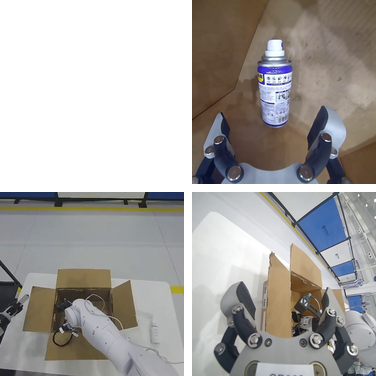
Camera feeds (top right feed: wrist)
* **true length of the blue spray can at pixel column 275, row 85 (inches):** 4.5
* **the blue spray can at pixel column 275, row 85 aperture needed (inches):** 1.6
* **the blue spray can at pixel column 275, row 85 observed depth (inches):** 4.5
